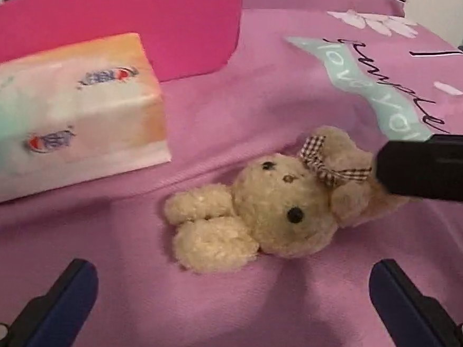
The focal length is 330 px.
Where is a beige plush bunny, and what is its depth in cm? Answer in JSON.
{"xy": [284, 204], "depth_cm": 13.8}
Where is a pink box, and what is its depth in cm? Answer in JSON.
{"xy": [184, 9], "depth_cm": 20.7}
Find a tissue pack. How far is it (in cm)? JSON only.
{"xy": [73, 114], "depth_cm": 14.0}
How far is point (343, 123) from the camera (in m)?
0.223
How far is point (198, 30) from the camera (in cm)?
22.6
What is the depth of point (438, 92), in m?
0.278
